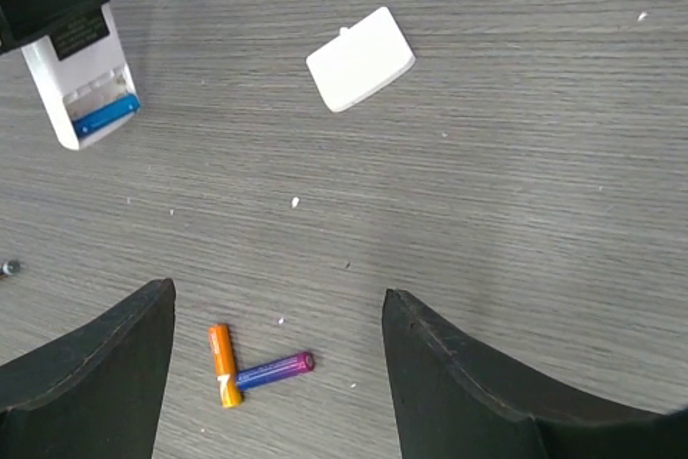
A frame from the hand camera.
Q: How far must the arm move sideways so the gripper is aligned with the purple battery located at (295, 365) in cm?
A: right 0.7 cm
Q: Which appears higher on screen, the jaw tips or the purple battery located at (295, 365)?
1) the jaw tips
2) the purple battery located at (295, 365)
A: 1) the jaw tips
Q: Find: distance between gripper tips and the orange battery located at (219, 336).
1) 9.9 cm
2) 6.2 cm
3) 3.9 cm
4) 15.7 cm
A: 4) 15.7 cm
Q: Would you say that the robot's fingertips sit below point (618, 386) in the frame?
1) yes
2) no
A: 2) no
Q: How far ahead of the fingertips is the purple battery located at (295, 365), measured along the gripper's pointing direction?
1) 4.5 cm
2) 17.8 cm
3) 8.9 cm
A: 1) 4.5 cm
